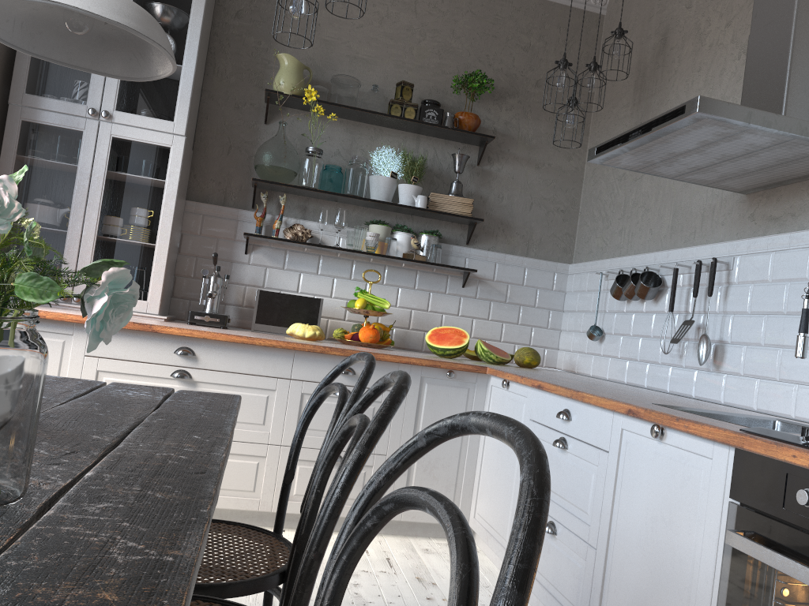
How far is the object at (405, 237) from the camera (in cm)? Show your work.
Edge pixels: (400, 224), (400, 255)
Physical span ~ 18.4 cm
Span in the image = 255 - 224 = 31 px
Focal length ~ 700 px
Distance = focal length * physical span / span in the image = 700 * 18.4 / 31 = 415.5 cm
